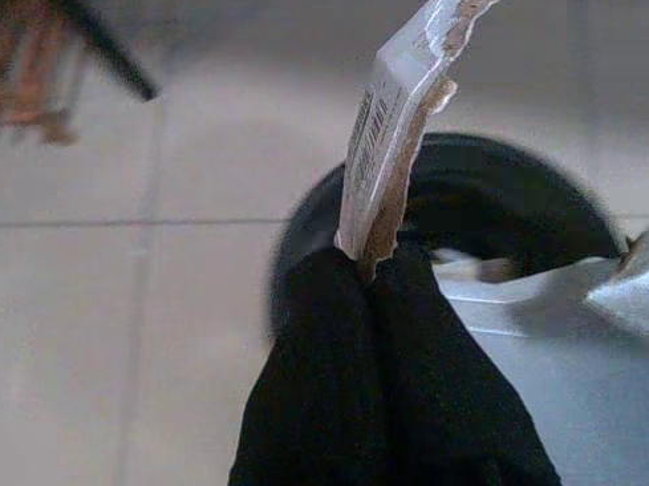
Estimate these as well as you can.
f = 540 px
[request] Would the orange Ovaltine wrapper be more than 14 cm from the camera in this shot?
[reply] I don't see any orange Ovaltine wrapper in this image.
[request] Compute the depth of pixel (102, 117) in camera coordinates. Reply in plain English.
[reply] Roughly 79.1 cm from the viewpoint.
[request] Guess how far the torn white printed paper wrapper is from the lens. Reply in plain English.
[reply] About 8.0 cm.
